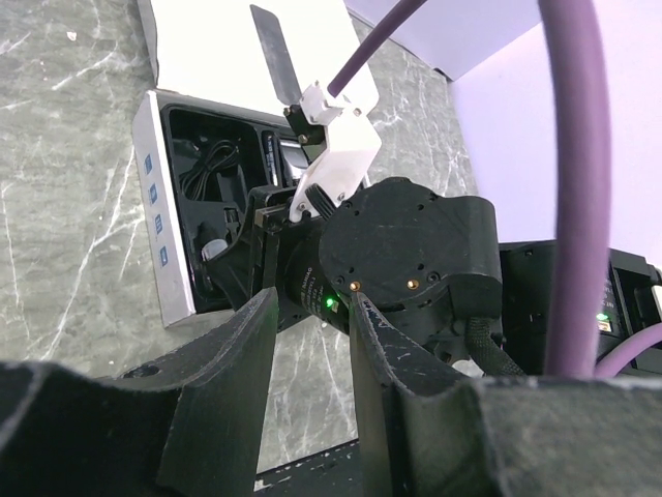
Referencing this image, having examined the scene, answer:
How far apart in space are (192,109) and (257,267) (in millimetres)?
218

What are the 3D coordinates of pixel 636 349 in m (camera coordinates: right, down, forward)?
(0.131, 0.042, 0.171)

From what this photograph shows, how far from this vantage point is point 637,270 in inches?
7.89

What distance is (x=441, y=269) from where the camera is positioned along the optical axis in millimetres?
144

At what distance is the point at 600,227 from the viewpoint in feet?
0.253

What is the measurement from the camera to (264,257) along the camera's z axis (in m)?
0.247

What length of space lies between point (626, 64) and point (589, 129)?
889 millimetres

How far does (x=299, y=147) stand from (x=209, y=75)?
12.7 cm

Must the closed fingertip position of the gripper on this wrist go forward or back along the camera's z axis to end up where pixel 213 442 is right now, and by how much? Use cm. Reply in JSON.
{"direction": "back", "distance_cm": 7.7}

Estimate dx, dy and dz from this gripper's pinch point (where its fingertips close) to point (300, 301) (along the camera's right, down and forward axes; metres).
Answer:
(-0.012, 0.014, 0.102)

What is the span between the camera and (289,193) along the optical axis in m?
0.252

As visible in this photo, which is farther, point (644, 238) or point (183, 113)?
point (644, 238)

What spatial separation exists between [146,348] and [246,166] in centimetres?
21.6

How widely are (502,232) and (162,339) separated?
763mm

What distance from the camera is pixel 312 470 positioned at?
0.416 meters

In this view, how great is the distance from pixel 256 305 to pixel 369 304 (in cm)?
3.5

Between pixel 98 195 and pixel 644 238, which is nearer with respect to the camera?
pixel 98 195

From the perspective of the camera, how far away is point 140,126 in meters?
0.377

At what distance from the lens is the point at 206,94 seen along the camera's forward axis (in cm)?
39.6

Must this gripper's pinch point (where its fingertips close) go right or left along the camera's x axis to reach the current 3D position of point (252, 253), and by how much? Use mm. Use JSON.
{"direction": "left", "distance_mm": 42}

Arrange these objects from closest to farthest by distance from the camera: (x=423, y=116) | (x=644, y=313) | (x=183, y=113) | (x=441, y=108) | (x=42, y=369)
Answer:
(x=42, y=369) → (x=644, y=313) → (x=183, y=113) → (x=423, y=116) → (x=441, y=108)

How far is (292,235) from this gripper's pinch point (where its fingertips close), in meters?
0.098

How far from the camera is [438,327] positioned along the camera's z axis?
0.179m

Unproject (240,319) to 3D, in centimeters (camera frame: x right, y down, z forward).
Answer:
(-2.4, 1.9, 11.1)

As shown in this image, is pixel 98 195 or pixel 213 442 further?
pixel 98 195

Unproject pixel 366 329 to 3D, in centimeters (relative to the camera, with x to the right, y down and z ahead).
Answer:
(1.0, 2.0, 10.4)

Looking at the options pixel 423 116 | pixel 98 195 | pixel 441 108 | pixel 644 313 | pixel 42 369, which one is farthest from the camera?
pixel 441 108
